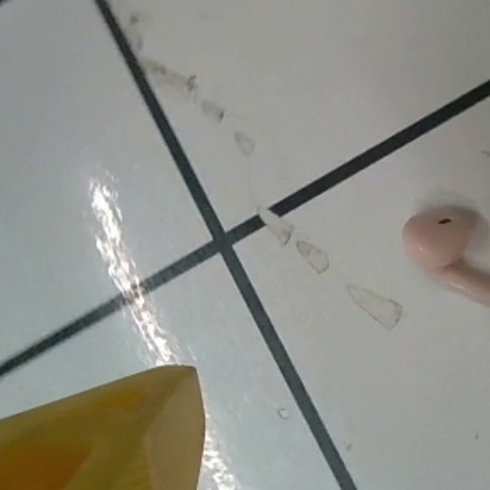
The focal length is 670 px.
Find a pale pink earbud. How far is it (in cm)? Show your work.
Location: (438, 234)
Endpoints: (428, 210), (478, 300)
Apparent size = √((478 - 428)² + (300 - 210)²) = 103 px
Physical size ≈ 2.6 cm
Distance from the camera = focal length × physical size / apparent size = 670 × 2.6 / 103 = 16.9 cm
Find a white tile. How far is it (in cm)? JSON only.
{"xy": [419, 397], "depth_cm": 17.1}
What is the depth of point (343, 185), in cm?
17.9
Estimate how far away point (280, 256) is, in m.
0.181
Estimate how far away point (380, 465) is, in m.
0.171
